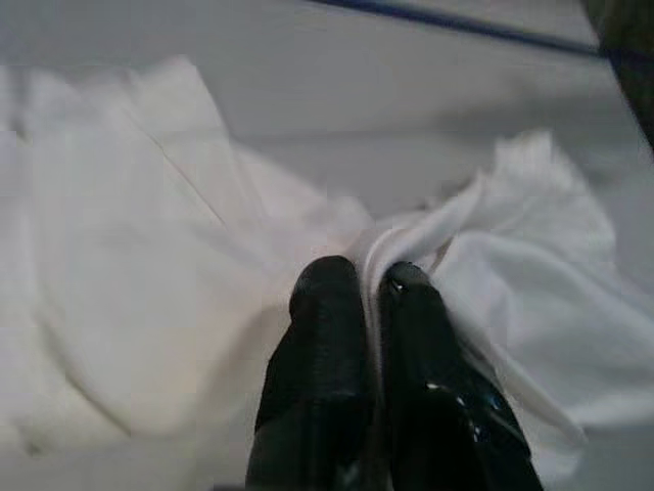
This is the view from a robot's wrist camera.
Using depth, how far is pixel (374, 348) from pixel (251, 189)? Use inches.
6.2 in
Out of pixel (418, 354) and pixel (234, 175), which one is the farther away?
Pixel (234, 175)
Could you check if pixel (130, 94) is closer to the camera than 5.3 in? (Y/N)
N
